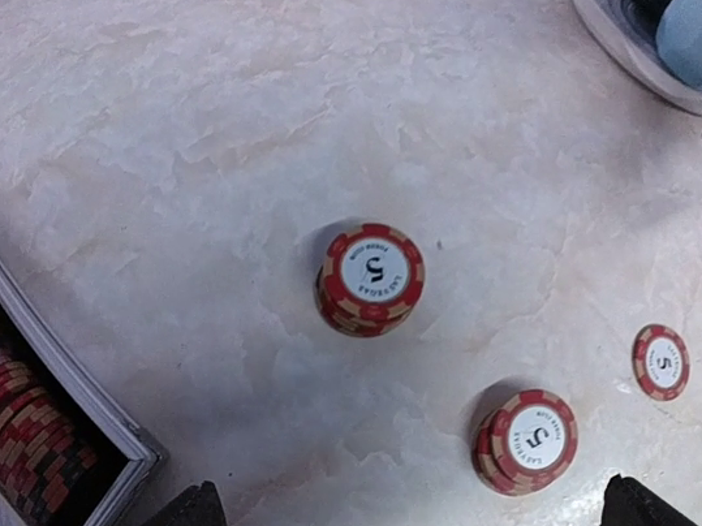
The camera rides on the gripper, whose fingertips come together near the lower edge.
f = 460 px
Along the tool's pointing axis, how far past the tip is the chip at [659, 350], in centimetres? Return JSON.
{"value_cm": 11.4}
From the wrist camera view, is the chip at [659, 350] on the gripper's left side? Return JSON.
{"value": false}
